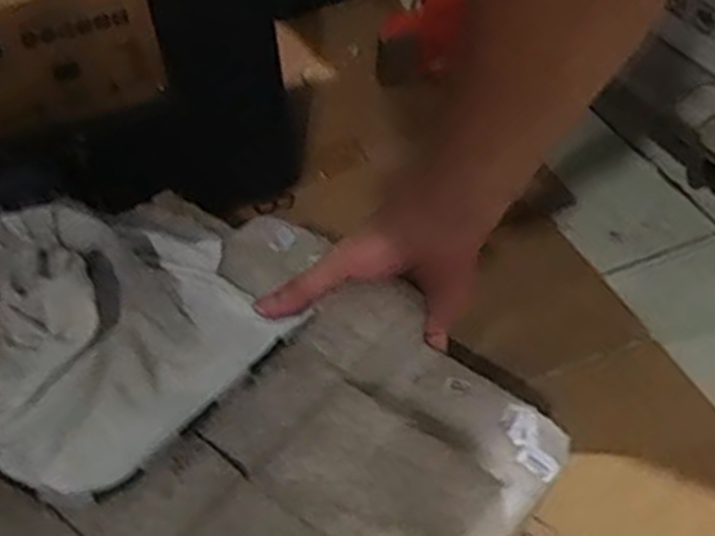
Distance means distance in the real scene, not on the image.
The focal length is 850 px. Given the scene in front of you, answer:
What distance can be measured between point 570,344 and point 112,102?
0.424m

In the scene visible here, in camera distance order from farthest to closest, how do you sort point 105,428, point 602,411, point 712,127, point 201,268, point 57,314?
1. point 712,127
2. point 602,411
3. point 201,268
4. point 105,428
5. point 57,314

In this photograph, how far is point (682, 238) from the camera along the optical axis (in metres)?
0.773

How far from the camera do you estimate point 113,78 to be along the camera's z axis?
68.3cm

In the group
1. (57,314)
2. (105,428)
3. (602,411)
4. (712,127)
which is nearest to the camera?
(57,314)

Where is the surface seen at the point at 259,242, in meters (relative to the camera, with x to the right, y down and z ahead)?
(-0.067, -0.017, 0.587)

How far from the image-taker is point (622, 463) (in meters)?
0.620

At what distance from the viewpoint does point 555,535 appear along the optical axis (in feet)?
1.897

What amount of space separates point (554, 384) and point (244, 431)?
0.944 feet

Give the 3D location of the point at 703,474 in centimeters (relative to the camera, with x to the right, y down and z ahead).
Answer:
(24.4, 14.6, 61.3)

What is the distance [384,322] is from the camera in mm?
530

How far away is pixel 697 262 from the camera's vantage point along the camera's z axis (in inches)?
29.69

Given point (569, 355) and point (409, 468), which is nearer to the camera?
point (409, 468)

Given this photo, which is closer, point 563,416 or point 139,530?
point 139,530

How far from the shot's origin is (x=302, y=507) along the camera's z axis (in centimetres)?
44.7

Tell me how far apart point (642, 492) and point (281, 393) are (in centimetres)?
27.4

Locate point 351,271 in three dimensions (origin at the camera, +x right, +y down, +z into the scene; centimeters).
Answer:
(-0.4, 0.2, 53.6)

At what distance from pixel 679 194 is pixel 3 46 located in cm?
60.2

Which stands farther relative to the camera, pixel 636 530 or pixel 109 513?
pixel 636 530

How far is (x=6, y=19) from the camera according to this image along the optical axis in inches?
24.63

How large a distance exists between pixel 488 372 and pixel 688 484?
162 millimetres

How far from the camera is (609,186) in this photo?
31.77 inches

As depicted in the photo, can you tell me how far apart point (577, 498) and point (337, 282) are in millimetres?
231
